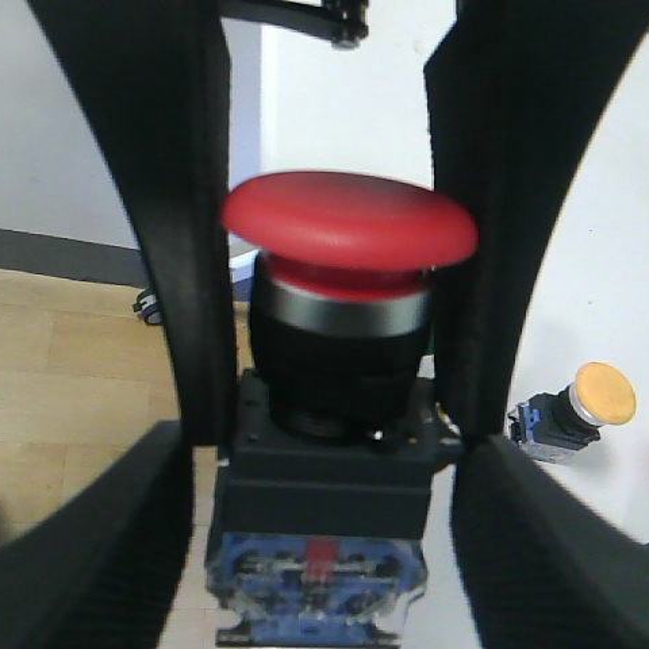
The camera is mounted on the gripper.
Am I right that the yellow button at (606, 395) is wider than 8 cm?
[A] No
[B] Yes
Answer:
[A] No
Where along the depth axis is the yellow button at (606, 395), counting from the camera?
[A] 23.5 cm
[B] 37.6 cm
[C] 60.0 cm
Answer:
[B] 37.6 cm
